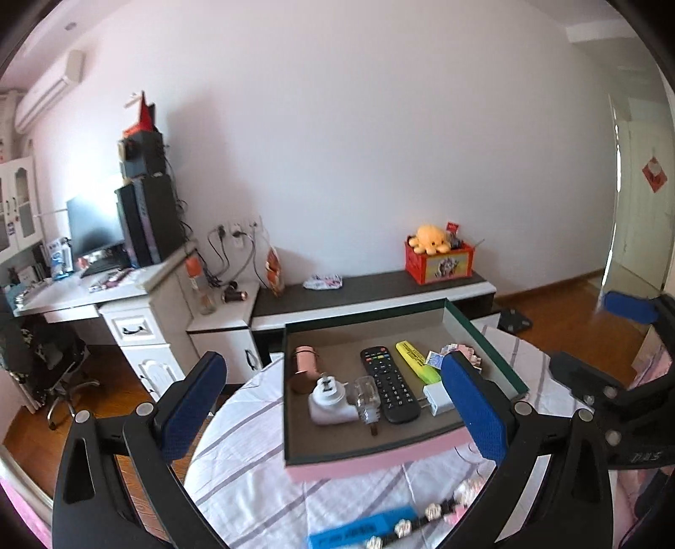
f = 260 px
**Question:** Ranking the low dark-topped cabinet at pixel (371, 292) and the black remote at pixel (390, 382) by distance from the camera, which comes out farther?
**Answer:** low dark-topped cabinet

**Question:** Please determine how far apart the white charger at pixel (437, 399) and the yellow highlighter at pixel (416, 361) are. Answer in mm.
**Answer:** 80

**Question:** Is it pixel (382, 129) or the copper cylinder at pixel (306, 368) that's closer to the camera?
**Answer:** copper cylinder at pixel (306, 368)

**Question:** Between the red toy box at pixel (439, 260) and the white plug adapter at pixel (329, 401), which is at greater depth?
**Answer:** red toy box

